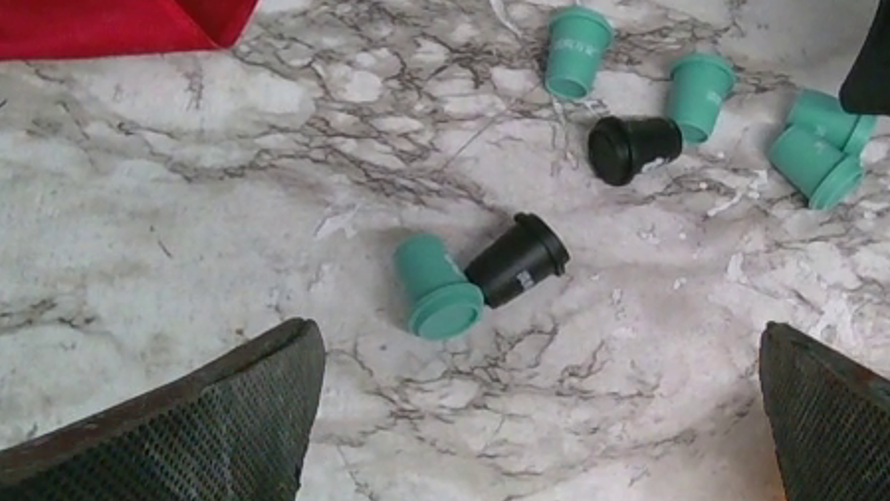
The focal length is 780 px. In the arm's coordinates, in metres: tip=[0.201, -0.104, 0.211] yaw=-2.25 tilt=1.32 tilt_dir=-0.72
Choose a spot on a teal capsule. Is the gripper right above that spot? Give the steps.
Teal capsule: at (437, 286)
Where the gripper would land: (458, 488)
Gap right in the picture ≈ -0.015 m
Gap up in the picture ≈ 0.079 m
Picture right, in the arm's axes = (cos(yaw), sin(yaw)) = (cos(-2.25), sin(-2.25)) = (-0.628, -0.778)
Picture up, in the arm's axes = (-sin(yaw), cos(yaw)) = (0.778, -0.628)
Move = gap right · picture right + gap up · picture up = -0.015 · (-0.628, -0.778) + 0.079 · (0.778, -0.628) = (0.071, -0.038) m
Goal = tip + move = (0.201, -0.104) + (0.071, -0.038) = (0.272, -0.142) m
Length of the move = √(0.071² + (-0.038)²) = 0.081 m
Lined up (within 0.02 m)? 0.081 ≥ 0.02, so no
